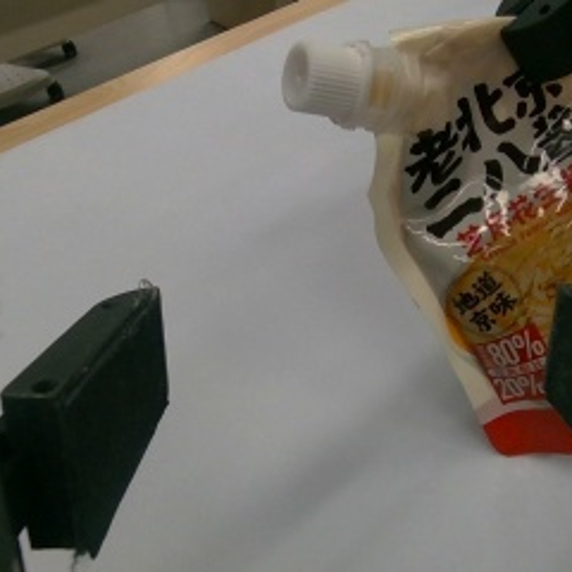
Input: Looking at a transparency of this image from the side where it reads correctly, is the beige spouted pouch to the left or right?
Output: Right
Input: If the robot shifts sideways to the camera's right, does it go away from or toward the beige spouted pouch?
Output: Toward
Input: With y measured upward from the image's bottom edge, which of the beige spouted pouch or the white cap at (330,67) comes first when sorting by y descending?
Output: The white cap
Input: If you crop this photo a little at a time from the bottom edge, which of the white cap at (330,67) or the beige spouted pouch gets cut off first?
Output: The beige spouted pouch
